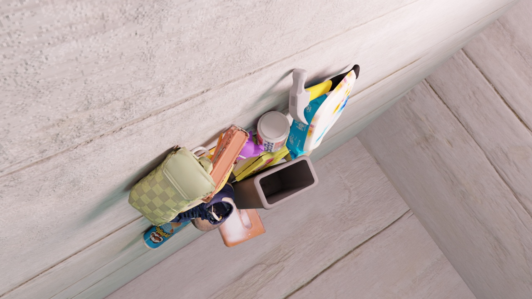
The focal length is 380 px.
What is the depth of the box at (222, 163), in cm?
83.0
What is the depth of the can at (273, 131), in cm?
96.5
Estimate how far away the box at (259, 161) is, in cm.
113.3
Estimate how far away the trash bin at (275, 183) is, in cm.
114.0
